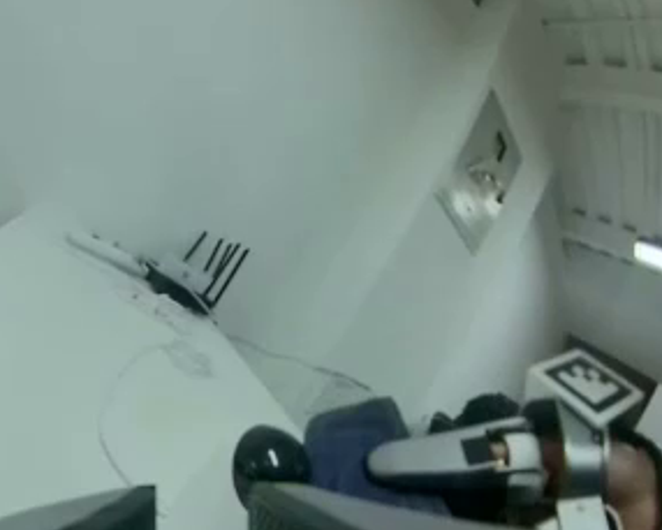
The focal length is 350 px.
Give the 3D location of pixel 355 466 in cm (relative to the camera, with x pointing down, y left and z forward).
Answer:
(12.8, -2.3, 21.2)

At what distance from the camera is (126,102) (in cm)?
84.2

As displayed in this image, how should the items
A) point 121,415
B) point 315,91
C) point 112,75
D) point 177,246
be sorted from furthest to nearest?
point 315,91, point 177,246, point 112,75, point 121,415

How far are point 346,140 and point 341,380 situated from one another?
937 mm

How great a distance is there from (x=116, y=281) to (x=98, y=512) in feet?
2.430

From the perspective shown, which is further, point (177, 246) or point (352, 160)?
point (352, 160)

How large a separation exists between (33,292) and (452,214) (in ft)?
4.918

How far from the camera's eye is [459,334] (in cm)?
190.1

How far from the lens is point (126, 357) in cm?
38.9

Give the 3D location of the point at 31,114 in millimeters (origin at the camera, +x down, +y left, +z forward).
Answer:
(-452, 747, 673)

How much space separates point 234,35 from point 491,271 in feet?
5.263

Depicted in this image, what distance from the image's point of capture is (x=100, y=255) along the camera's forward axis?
768 mm

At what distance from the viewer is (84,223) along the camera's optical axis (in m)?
0.843

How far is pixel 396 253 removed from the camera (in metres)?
1.381

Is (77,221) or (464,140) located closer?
(77,221)

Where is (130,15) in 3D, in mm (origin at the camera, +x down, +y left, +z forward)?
(-738, 485, 780)

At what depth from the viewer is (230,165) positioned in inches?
43.46

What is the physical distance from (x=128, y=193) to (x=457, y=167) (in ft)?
4.055

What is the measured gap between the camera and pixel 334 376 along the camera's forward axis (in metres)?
1.384

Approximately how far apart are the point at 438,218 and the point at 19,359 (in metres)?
1.469

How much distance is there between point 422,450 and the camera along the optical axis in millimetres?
207

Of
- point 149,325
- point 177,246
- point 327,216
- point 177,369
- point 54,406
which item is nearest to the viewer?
point 54,406

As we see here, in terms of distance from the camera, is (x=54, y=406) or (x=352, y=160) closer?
(x=54, y=406)
